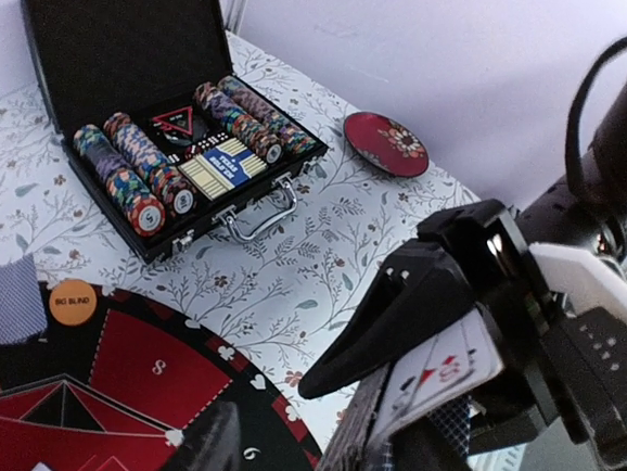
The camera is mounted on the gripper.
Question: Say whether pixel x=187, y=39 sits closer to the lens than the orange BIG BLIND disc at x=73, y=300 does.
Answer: no

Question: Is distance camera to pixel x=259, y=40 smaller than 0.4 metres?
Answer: no

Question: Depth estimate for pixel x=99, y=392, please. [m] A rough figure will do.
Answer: Depth: 0.26 metres.

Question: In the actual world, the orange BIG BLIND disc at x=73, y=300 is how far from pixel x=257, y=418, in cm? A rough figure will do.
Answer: Approximately 20 centimetres.

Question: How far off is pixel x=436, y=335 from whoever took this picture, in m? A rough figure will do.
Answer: Approximately 0.12 metres.

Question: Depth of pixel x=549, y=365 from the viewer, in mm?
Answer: 82 millimetres.

